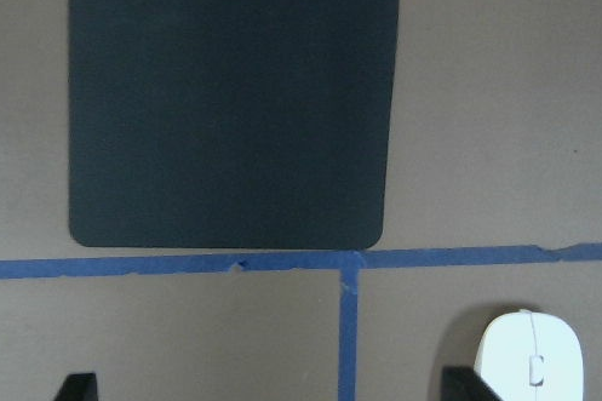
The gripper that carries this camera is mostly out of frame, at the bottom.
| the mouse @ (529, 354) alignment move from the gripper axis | 14.6 cm right and 4.7 cm down |
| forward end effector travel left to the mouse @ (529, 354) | 12.7 cm |
